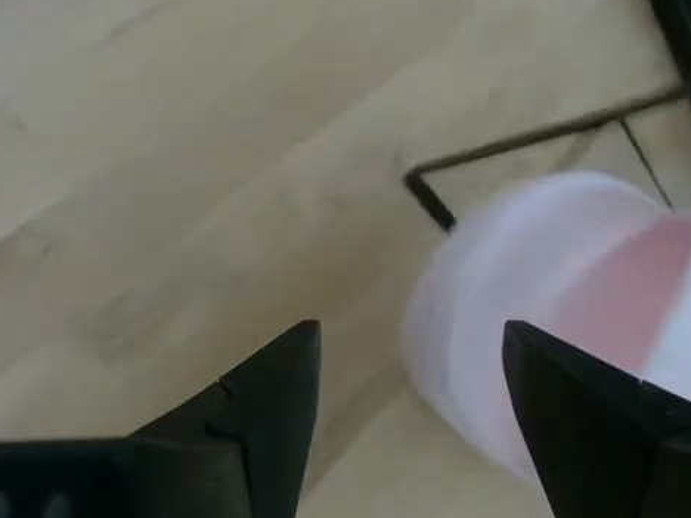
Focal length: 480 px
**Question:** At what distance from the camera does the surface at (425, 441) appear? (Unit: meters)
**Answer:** 0.313 meters.

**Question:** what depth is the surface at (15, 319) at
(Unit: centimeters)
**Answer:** 23.0 centimeters.

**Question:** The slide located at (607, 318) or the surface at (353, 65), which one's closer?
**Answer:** The slide located at (607, 318).

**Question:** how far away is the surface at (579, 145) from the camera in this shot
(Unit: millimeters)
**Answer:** 346 millimeters.

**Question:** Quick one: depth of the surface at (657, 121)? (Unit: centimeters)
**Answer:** 37.3 centimeters.

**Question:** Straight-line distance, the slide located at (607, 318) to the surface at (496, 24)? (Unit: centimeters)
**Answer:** 25.2 centimeters.

